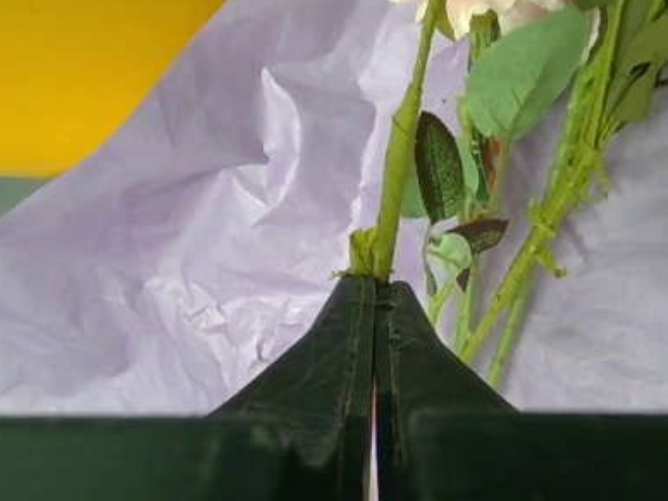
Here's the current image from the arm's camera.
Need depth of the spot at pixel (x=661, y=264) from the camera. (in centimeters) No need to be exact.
23 centimeters.
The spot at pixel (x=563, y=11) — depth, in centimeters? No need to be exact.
20 centimeters.
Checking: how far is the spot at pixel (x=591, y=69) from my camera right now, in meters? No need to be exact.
0.22 meters.
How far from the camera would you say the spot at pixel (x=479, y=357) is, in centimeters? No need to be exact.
28 centimeters.
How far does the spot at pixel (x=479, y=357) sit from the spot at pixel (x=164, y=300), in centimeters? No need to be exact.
18 centimeters.
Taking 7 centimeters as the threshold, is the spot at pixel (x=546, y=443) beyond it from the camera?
No.
